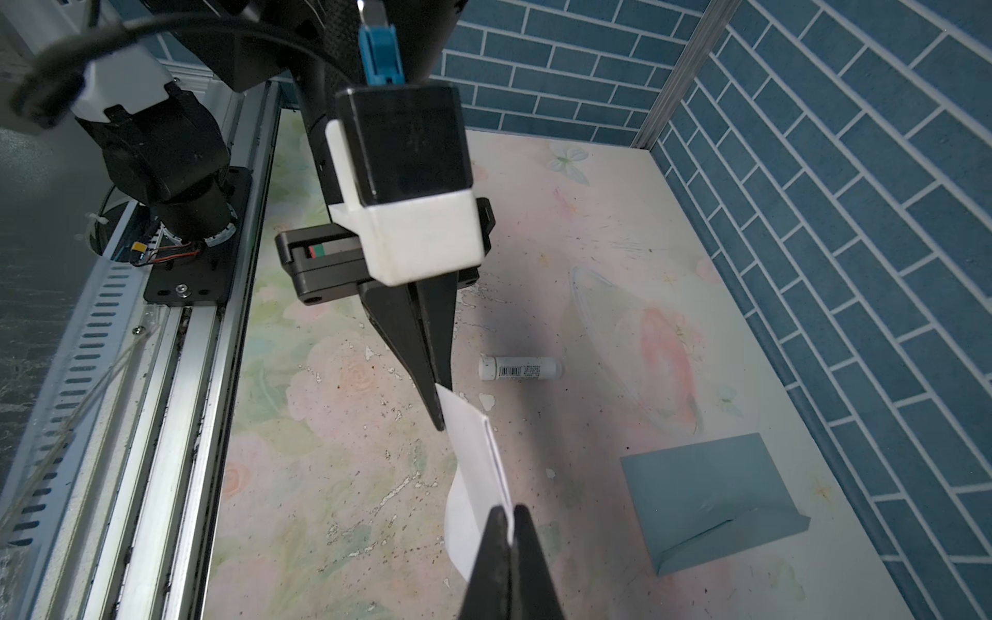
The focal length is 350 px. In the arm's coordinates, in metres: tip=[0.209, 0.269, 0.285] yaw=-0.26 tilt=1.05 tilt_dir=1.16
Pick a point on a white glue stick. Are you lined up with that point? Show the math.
White glue stick: pixel (494, 367)
Where the gripper would land if lowered straight down: (421, 551)
Gap right in the image ≈ 0.060 m
Gap up in the image ≈ 0.168 m
Image right, in the arm's axes = (cos(yaw), sin(yaw)) = (cos(-0.26), sin(-0.26)) = (0.966, -0.257)
Image up, in the arm's axes = (-sin(yaw), cos(yaw)) = (0.257, 0.966)
Move = gap right * image right + gap up * image up = 0.060 * (0.966, -0.257) + 0.168 * (0.257, 0.966) = (0.101, 0.147) m
Goal = tip + move = (0.209, 0.269) + (0.101, 0.147) = (0.310, 0.416) m
Length of the move = sqrt(0.101^2 + 0.147^2) = 0.178 m
Lined up (within 0.02 m)? 0.178 >= 0.02, so no
